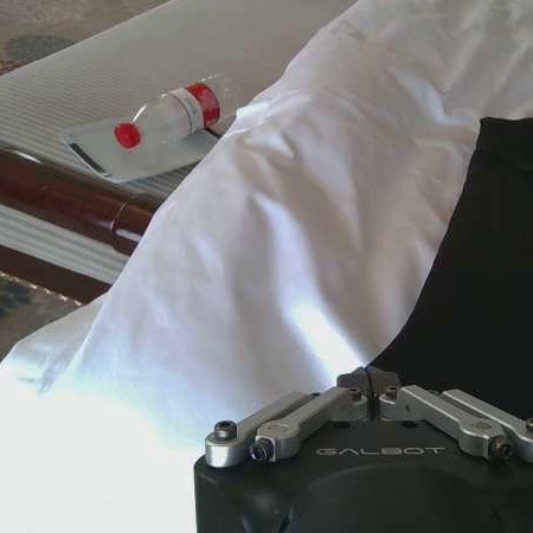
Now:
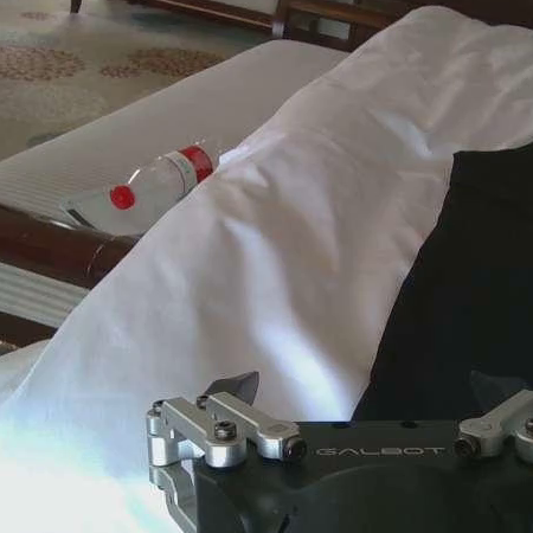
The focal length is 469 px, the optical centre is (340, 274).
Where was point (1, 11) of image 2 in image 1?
out of view
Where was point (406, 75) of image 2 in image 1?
[426, 24]
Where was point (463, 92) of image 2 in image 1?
[482, 48]
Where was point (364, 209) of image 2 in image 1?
[383, 182]
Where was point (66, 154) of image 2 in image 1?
[63, 78]
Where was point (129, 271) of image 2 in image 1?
[166, 247]
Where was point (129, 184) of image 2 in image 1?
[134, 121]
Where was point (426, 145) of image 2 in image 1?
[443, 109]
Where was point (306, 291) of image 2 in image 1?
[331, 273]
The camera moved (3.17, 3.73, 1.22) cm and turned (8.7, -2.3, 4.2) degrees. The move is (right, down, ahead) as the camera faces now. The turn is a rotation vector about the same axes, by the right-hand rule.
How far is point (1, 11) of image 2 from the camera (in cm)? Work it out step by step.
Same point in image 1: out of view, so can't triangulate
Estimated depth ≈ 291.0 cm
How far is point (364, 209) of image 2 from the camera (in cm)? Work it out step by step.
Same point in image 1: (383, 182)
Lens distortion: small
With the camera's turn undone = (383, 182) rotated by (-8.7, 2.3, -4.2) degrees = (397, 251)
Shift in y = 251 - 209 = 42 px
Pixels from centre = 251 - 274 = -23 px
Depth = (focal length * move down - pixels from centre * move ahead) / shift = (469 * 3.73 - (-23) * 1.22) / 42 = (1749.37 - (-28.06)) / 42 = 1777.43 / 42 = 42.3 cm
